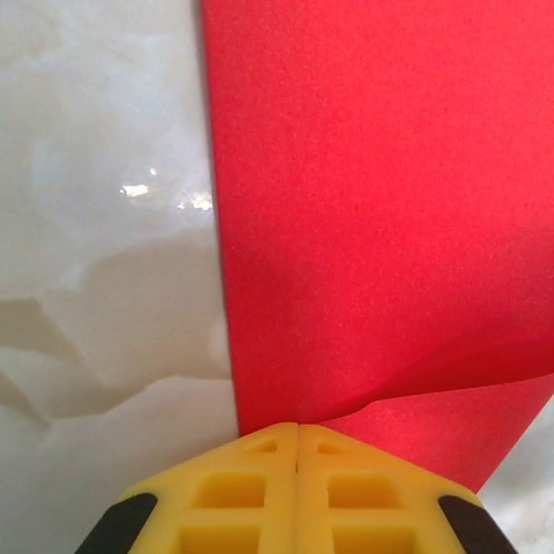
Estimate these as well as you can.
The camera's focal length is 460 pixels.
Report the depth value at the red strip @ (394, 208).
94 mm
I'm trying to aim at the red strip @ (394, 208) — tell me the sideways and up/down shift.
right: 20 mm and up: 44 mm
